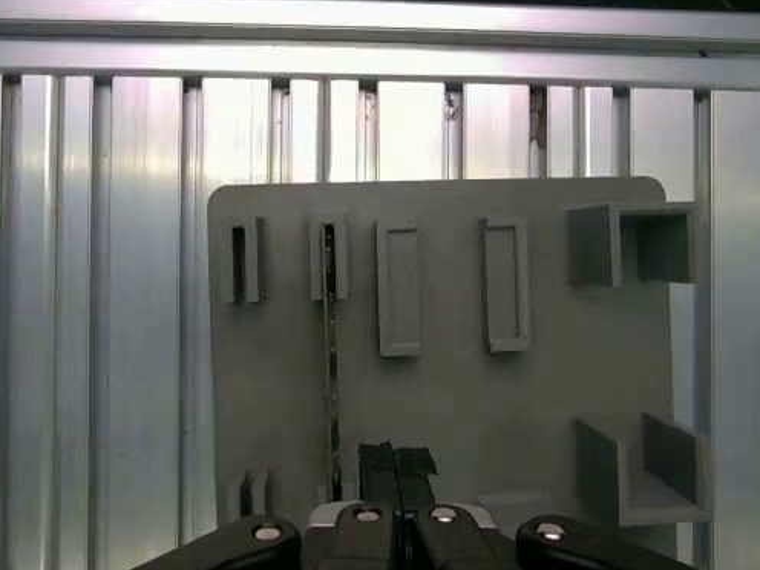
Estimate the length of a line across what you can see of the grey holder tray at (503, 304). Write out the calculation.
Physical size ≈ 20.6 cm
Opposite edges: (213, 360), (669, 350)
Apparent size = √((669 - 213)² + (360 - 350)²) = 456 px
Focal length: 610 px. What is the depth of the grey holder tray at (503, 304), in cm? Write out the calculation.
Distance from the camera = focal length × physical size / apparent size = 610 × 20.6 / 456 = 27.6 cm
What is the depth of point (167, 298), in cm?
27.2
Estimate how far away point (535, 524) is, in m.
0.115
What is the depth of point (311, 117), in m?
0.277
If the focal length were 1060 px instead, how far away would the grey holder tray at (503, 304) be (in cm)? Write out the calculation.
Distance from the camera = focal length × physical size / apparent size = 1060 × 20.6 / 456 = 47.9 cm
